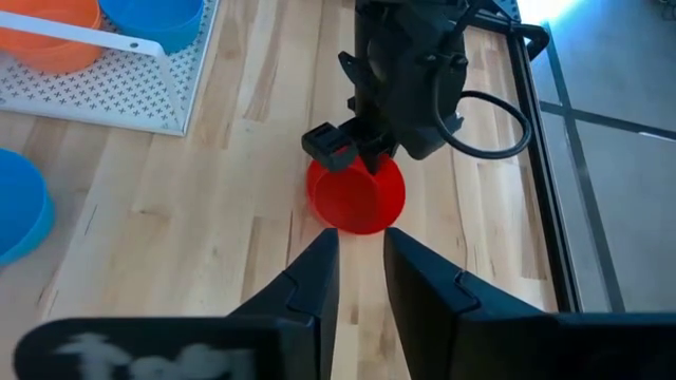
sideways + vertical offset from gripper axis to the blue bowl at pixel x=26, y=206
31.8 centimetres left and 8.0 centimetres down
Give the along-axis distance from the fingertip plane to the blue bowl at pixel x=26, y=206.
21.4 centimetres
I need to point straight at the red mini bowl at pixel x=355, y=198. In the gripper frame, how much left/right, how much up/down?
1.4 centimetres right and 10.9 centimetres down
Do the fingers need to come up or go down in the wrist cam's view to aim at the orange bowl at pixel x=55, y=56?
up
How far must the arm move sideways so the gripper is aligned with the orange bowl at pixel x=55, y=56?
31.5 centimetres left
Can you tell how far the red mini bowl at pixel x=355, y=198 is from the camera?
43.4 centimetres
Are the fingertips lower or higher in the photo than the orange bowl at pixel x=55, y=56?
lower
